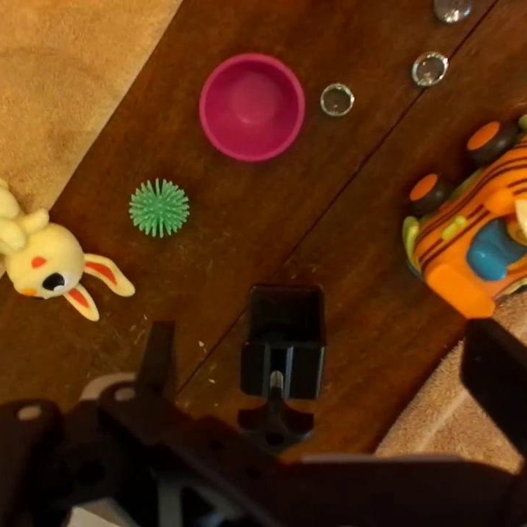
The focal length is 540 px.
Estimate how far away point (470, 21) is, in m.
0.298
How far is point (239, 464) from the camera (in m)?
0.086
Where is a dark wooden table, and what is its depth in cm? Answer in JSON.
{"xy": [236, 233], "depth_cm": 38.6}
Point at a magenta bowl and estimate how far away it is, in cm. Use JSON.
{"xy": [252, 107], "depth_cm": 33.1}
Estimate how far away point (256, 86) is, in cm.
32.1
